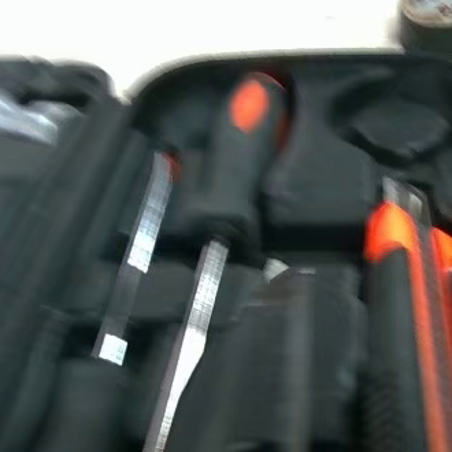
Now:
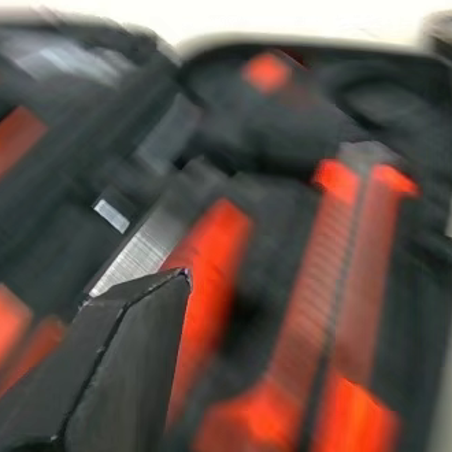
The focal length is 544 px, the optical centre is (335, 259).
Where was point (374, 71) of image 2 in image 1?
[377, 87]
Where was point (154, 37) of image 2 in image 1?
[100, 76]
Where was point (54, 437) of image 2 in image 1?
on the gripper
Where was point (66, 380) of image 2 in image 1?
on the gripper
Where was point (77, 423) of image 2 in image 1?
on the gripper
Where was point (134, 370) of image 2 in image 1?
on the gripper
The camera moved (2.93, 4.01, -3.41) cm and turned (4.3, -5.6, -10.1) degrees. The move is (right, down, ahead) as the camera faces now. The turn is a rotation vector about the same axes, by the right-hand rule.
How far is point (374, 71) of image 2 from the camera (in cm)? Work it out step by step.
Same point in image 1: (377, 87)
Lens distortion: small
Without the rotation = (377, 87) rotated by (-4.3, 5.6, 10.1) degrees = (455, 143)
Parallax in x = 455 - 374 = 81 px
Pixels from centre = 455 - 335 = 120 px
Depth = (focal length × move right - pixels from centre × move ahead) / parallax = (544 × 2.93 - 120 × (-3.41)) / 81 = (1593.92 - (-409.2)) / 81 = 2003.12 / 81 = 24.7 cm
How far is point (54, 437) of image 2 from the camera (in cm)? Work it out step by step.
Same point in image 1: it moves with the camera, so can't triangulate
Estimated depth ≈ 5.6 cm
